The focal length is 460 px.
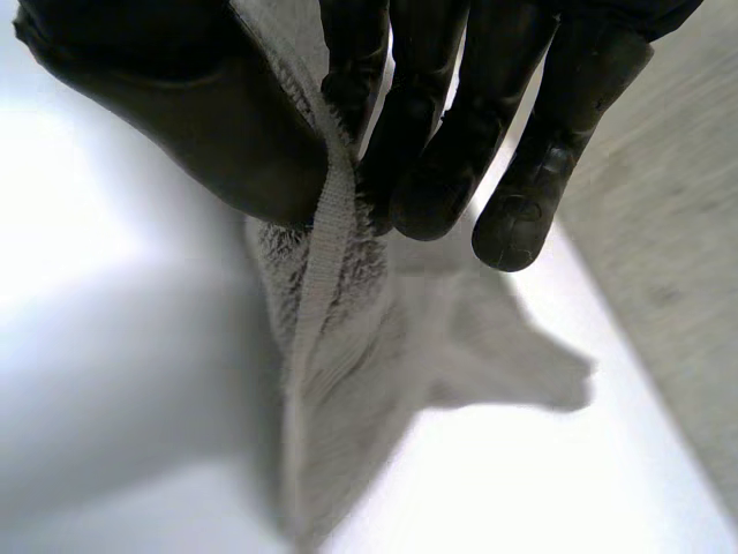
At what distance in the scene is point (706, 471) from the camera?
0.562 metres

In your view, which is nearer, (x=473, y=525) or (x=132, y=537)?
(x=132, y=537)

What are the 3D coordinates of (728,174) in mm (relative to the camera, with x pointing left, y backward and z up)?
(-437, -540, 118)

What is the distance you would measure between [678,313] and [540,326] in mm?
263

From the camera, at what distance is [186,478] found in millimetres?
177

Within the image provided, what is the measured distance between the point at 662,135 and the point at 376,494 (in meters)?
0.597

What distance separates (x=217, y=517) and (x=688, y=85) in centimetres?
68.9

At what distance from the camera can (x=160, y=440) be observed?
0.177 meters

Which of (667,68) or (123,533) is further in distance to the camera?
(667,68)

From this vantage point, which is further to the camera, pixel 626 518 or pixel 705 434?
pixel 705 434

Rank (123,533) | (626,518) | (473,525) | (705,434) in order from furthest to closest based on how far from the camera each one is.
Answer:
(705,434)
(626,518)
(473,525)
(123,533)

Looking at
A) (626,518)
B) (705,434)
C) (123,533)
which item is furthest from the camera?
(705,434)

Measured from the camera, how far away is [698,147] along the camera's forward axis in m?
0.560

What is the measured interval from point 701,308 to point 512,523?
0.447 m

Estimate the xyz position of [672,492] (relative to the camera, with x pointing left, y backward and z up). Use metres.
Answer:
(-0.327, -0.478, -0.233)

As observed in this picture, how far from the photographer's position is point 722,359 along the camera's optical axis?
1.804ft

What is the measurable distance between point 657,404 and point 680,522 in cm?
16.6

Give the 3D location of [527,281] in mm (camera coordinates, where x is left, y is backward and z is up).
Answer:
(-176, -491, -9)

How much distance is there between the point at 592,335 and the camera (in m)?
0.542

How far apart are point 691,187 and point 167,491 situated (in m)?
0.654

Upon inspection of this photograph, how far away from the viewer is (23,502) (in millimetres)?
145

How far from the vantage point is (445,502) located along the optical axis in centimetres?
25.5

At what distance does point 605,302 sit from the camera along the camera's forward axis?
0.637 meters
